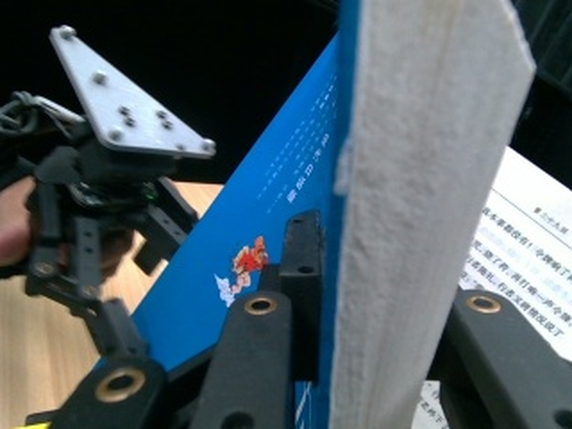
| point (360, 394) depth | 6.0 cm |
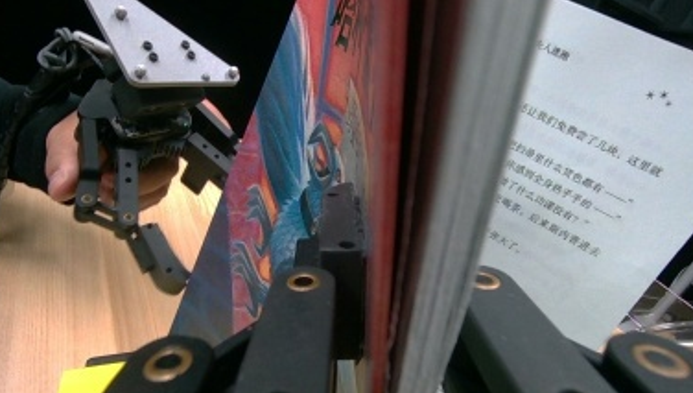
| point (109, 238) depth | 37.7 cm |
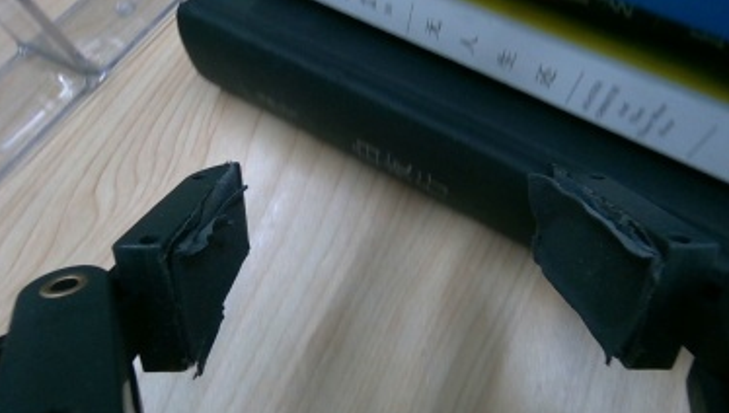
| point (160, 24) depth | 19.2 cm |
